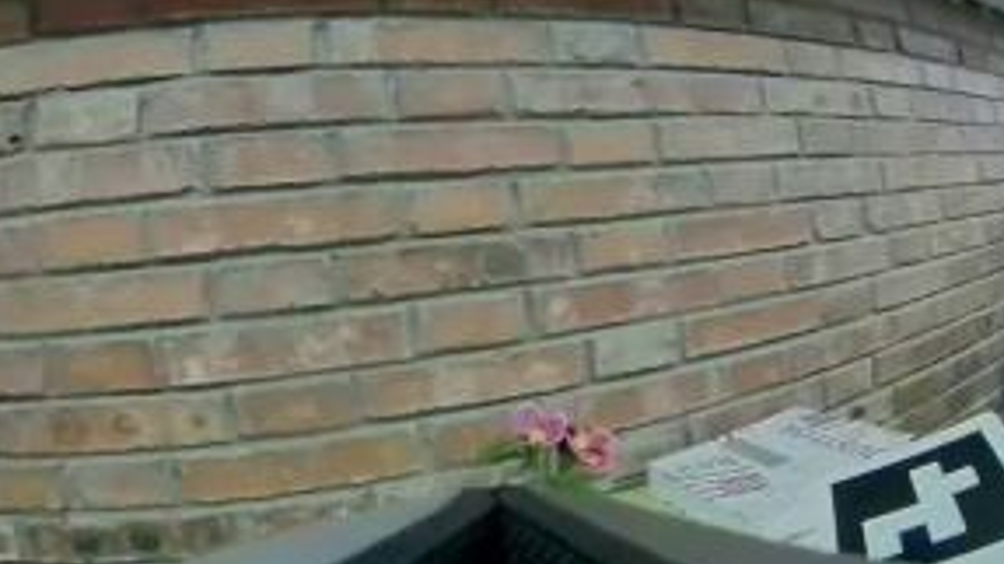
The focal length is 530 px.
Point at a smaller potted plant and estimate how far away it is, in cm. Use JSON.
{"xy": [550, 446], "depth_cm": 41.6}
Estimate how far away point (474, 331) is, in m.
0.520
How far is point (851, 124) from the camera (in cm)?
68.3
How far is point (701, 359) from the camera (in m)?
0.590
